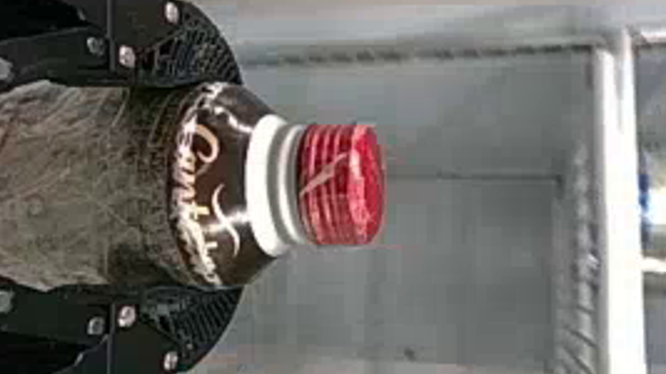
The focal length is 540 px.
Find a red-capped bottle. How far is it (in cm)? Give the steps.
Pixel: (135, 185)
Edges: (173, 91), (173, 280)
Size in the image = 280 - 91 = 189 px
Real size ≈ 5.2 cm
Distance from the camera = focal length * real size / size in the image = 540 * 5.2 / 189 = 14.9 cm
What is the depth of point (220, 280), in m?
0.152
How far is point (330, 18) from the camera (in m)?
0.260
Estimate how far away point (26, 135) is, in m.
0.158
